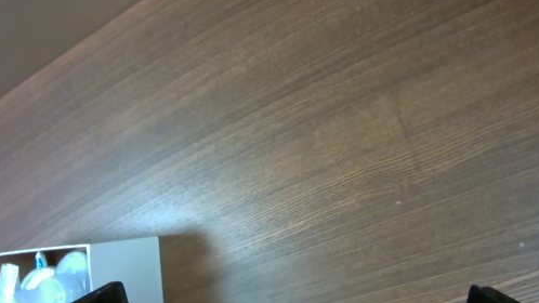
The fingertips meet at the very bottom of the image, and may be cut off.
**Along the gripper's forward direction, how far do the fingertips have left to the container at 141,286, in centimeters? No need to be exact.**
23 centimeters

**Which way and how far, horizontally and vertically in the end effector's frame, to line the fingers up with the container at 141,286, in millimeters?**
left by 190 millimeters, then down by 213 millimeters

